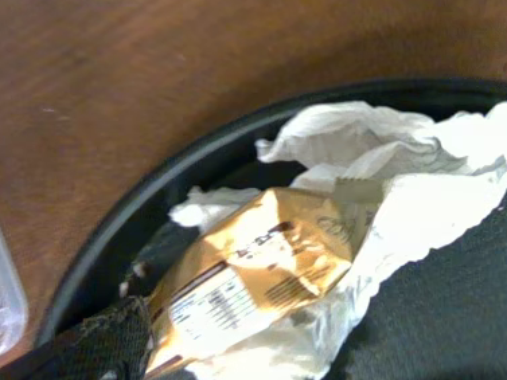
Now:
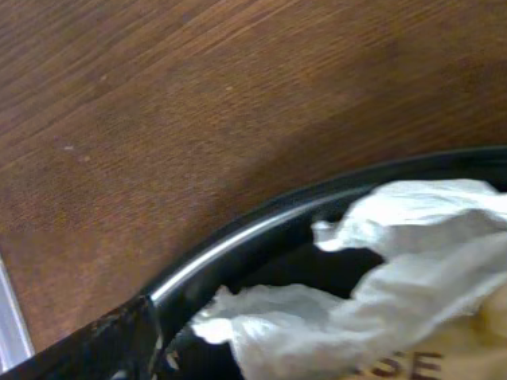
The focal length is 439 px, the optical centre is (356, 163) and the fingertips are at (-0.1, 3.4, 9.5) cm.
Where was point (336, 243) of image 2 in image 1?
[273, 156]
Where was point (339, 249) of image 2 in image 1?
[275, 160]
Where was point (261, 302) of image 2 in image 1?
[225, 200]
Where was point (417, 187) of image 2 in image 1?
[323, 108]
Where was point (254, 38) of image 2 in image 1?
[200, 19]
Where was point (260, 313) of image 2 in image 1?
[224, 204]
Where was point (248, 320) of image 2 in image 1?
[214, 207]
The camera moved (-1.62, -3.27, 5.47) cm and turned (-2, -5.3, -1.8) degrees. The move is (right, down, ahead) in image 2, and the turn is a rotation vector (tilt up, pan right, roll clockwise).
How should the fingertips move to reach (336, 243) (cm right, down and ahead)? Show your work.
Same point in image 1: (273, 156)
Lens distortion: small
With the camera's turn undone = (273, 156) rotated by (2, 5.3, 1.8) degrees = (315, 139)
Shift in y = 139 - 243 = -104 px
Pixels from centre = 139 - 163 = -24 px
Depth = (focal length * move down - pixels from centre * move ahead) / shift = (439 * (-3.27) - (-24) * 5.47) / (-104) = (-1435.53 - (-131.28)) / (-104) = -1304.25 / (-104) = 12.5 cm
Right of the camera = (x - centre x) * depth / focal length = (336 - 356) * 12.5 / 439 = -0.6 cm
Down from the camera = (y - centre y) * depth / focal length = (243 - 163) * 12.5 / 439 = 2.3 cm
Offset = (right, down, depth) - fingertips = (-0.6, 2.3, 12.5) - (-0.1, 3.4, 9.5) = (-0.5, -1.1, 3.0) cm
If I closed now, would that point be between the fingertips? no
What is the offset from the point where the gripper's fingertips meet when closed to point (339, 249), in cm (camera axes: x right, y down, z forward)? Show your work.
Same point in image 1: (275, 160)
Lens distortion: small
With the camera's turn undone = (275, 160) rotated by (2, 5.3, 1.8) degrees = (317, 143)
Shift in y = 143 - 249 = -106 px
Pixels from centre = 143 - 163 = -20 px
Depth = (focal length * move down - pixels from centre * move ahead) / shift = (439 * (-3.27) - (-20) * 5.47) / (-106) = (-1435.53 - (-109.4)) / (-106) = -1326.13 / (-106) = 12.5 cm
Right of the camera = (x - centre x) * depth / focal length = (339 - 356) * 12.5 / 439 = -0.5 cm
Down from the camera = (y - centre y) * depth / focal length = (249 - 163) * 12.5 / 439 = 2.4 cm
Offset = (right, down, depth) - fingertips = (-0.5, 2.4, 12.5) - (-0.1, 3.4, 9.5) = (-0.4, -1.0, 3.0) cm
If I closed now, would that point be between the fingertips? no
